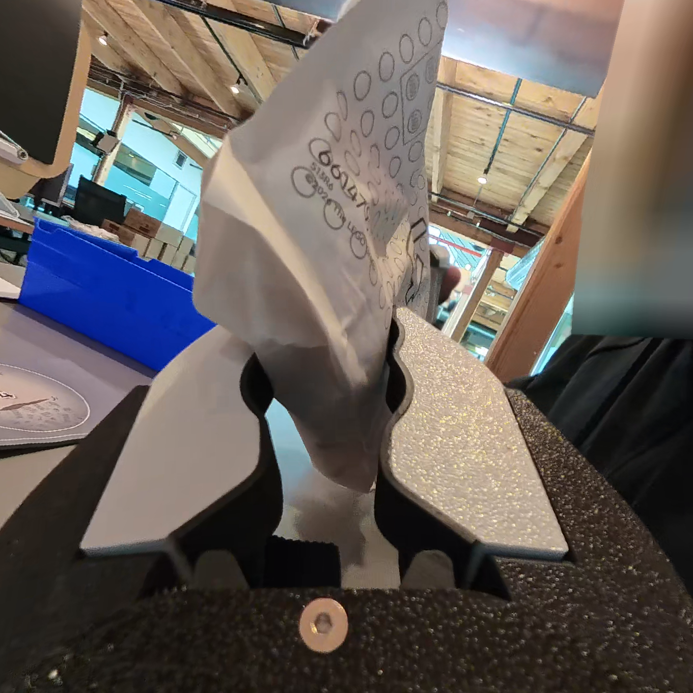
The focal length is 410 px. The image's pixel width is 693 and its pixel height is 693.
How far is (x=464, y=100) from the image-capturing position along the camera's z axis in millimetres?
4179

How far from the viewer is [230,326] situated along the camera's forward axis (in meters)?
0.088

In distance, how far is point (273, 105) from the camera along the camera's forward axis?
79 millimetres

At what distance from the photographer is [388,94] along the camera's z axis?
99 millimetres

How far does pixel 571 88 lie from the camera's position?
7.105ft

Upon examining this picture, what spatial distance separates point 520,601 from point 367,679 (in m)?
0.024

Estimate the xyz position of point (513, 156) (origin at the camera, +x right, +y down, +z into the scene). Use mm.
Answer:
(1887, -2189, 4786)

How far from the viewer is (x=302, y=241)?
0.084 metres

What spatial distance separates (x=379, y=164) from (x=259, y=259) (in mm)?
46

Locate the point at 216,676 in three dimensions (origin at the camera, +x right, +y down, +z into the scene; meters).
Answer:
(-0.014, 0.036, 0.044)

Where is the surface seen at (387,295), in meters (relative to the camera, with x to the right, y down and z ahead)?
(0.011, -0.014, 0.113)

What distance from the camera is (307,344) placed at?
0.090m

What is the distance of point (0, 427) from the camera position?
233mm

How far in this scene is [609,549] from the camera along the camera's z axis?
6.3 centimetres

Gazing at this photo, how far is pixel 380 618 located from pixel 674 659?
36 millimetres
